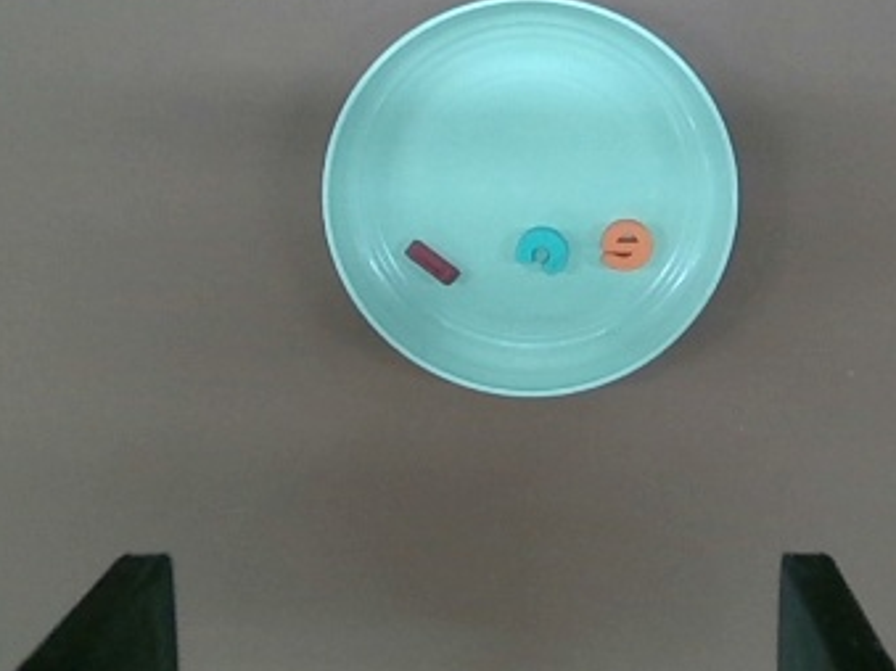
Fingertips to the green plate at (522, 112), what's the distance? Roughly is fine. Use a full sentence. -> From the end effector fingertips to the green plate it is 35 centimetres.
